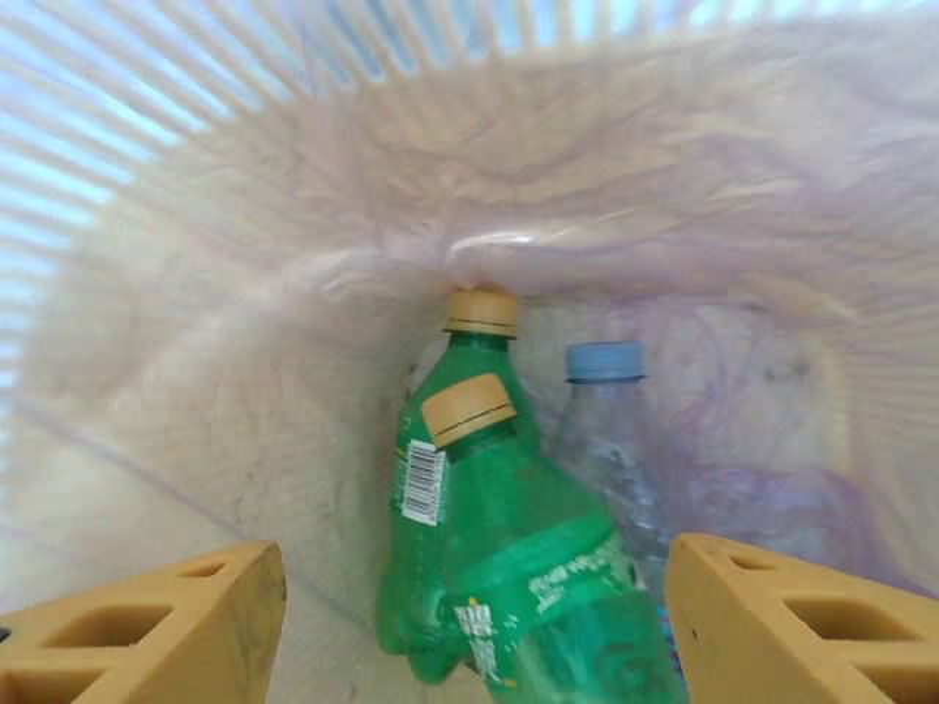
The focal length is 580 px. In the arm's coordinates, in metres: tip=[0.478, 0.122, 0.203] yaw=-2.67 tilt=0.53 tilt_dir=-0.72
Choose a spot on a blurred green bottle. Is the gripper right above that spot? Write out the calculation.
Blurred green bottle: at (536, 565)
Spot straight below the gripper: (542, 469)
Error right in the image ≈ 0.000 m
Error up in the image ≈ -0.025 m
Image right, in the arm's axes = (cos(yaw), sin(yaw)) = (cos(-2.67), sin(-2.67)) = (-0.891, -0.454)
Image up, in the arm's axes = (-sin(yaw), cos(yaw)) = (0.454, -0.891)
Move = error right * image right + error up * image up = 0.000 * (-0.891, -0.454) + (-0.025) * (0.454, -0.891) = (-0.011, 0.022) m
Target = tip + move = (0.478, 0.122) + (-0.011, 0.022) = (0.467, 0.144) m
Length of the move = sqrt((-0.011)^2 + 0.022^2) = 0.025 m
Lined up (within 0.02 m)? 0.025 >= 0.02, so no
